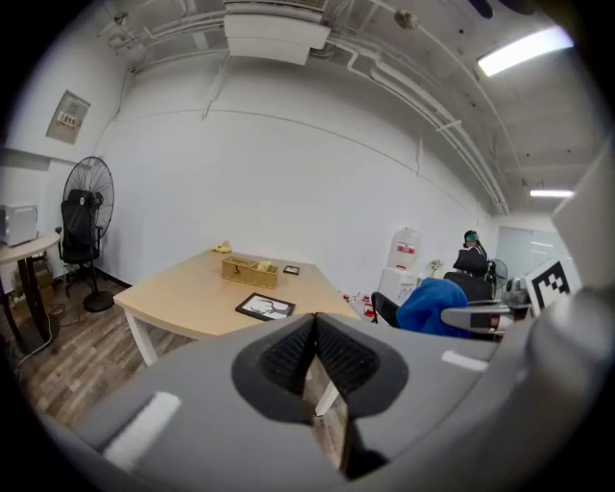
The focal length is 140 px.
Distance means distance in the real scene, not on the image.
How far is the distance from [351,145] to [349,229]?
0.904 metres

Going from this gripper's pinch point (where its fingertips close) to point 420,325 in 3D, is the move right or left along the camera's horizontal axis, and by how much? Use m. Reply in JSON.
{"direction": "right", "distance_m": 0.179}

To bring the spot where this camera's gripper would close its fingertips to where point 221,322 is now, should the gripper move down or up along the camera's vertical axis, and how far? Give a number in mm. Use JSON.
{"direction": "down", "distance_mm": 195}

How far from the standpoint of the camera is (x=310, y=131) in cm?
122.1

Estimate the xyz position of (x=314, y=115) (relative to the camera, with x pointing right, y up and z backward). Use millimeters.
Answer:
(55, 1337, -1200)

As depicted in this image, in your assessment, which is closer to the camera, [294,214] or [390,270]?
[294,214]

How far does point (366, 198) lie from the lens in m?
1.449

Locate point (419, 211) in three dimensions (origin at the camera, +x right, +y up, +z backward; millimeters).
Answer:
(1477, 447, -1647)

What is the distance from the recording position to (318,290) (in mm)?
821

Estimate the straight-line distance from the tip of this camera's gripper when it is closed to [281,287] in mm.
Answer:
697

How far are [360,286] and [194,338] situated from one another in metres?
1.580

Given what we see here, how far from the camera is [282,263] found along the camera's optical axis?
1.238m

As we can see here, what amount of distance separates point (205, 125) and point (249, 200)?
0.939 metres

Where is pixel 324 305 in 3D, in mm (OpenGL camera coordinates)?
(72, -288, -661)

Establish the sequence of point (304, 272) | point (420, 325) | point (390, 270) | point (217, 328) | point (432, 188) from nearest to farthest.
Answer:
1. point (420, 325)
2. point (217, 328)
3. point (304, 272)
4. point (390, 270)
5. point (432, 188)

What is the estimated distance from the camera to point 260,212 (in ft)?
4.091

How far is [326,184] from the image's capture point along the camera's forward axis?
1.334 metres

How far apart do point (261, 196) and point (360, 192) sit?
0.993m

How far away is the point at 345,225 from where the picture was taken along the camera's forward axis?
143.7 centimetres

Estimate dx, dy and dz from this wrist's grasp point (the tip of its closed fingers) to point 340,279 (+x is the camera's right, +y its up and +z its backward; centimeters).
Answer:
(32.8, -31.3, -139.8)

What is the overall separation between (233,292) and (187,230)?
1.014 meters

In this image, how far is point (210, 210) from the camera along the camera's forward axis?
114.4 cm

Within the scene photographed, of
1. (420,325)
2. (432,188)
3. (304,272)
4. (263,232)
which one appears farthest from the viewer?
(432,188)

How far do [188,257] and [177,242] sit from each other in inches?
7.22

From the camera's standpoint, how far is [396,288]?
4.551 feet

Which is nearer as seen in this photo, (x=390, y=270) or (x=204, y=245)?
(x=204, y=245)

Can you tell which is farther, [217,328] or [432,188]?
[432,188]
